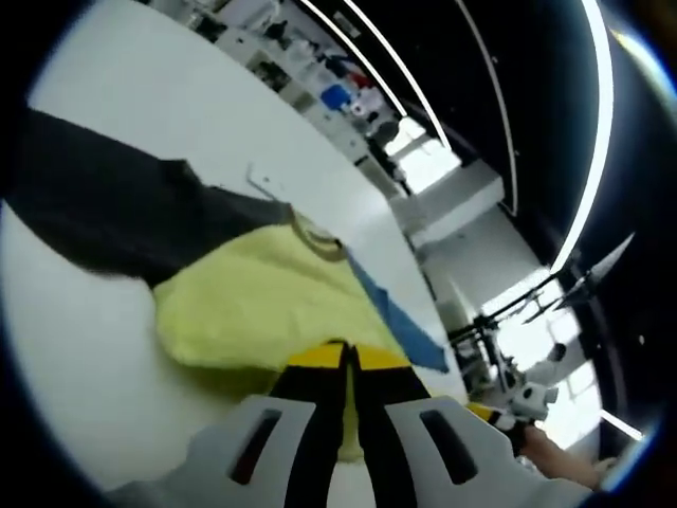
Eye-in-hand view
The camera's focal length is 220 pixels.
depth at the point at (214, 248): 6.7 in
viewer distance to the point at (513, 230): 154.9 in
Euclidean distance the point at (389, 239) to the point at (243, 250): 23.0 in
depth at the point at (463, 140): 168.1 in
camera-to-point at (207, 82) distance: 11.6 in
